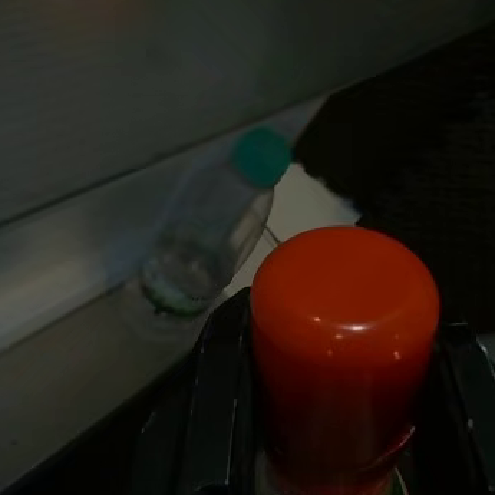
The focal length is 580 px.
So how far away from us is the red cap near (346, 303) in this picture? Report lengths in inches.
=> 3.0 in.
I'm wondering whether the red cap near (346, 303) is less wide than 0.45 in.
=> No.
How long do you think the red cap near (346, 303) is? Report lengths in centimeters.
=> 3.9 cm.
